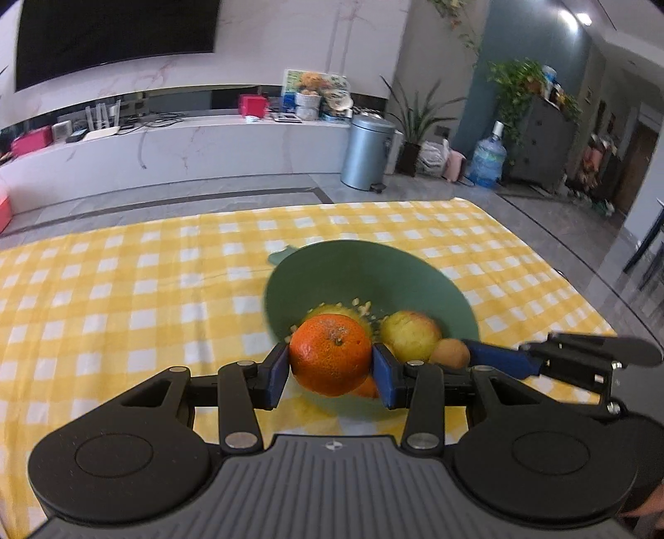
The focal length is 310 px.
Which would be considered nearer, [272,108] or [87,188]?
[87,188]

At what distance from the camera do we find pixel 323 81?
1.58 meters

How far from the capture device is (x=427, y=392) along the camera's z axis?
0.276ft

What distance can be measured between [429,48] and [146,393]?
8.142 ft

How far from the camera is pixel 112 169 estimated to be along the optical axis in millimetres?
1197

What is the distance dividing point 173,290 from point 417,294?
28.4 cm

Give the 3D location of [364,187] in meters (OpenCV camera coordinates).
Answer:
(0.175, -0.514, 1.683)

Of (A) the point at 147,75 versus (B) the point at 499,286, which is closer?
(B) the point at 499,286

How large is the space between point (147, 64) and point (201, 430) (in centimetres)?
178.8

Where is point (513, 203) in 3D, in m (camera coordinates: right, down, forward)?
(1.482, -0.616, 2.182)

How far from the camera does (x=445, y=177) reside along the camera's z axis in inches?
85.06

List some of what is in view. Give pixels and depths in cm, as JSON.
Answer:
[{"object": "green bowl", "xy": [365, 270], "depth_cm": 34.5}, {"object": "yellow checked tabletop", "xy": [125, 290], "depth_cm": 31.8}]

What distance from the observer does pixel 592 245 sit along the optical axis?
2037mm

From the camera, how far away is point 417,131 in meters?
1.90

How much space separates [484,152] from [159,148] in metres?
2.32

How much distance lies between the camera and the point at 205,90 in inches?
55.07

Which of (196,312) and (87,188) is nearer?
(196,312)

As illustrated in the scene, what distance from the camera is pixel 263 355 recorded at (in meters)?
0.29
